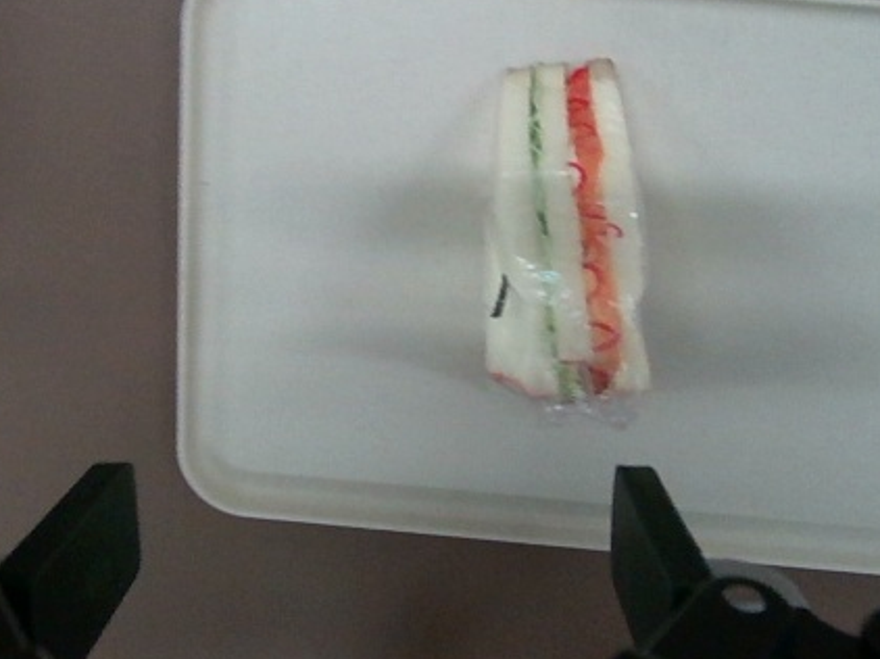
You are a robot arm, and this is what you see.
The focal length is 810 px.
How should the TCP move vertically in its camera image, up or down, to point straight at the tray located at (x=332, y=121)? up
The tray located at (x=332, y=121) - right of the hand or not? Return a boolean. false
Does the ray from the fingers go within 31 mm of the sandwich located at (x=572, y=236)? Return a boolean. false
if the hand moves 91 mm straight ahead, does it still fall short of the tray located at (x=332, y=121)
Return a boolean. true
